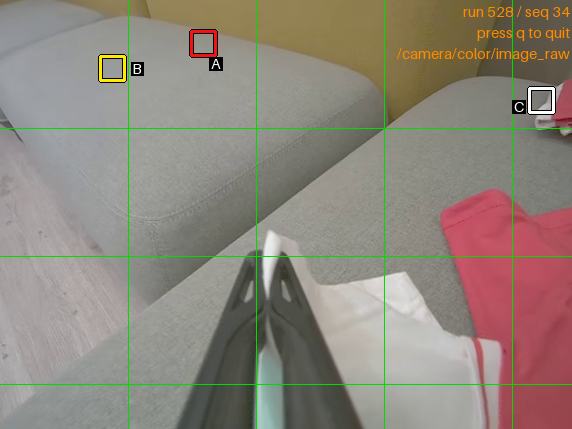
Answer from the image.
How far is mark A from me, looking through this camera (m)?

Around 0.771 m

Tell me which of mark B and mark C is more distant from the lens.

Mark B

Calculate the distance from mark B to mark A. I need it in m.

Around 0.217 m

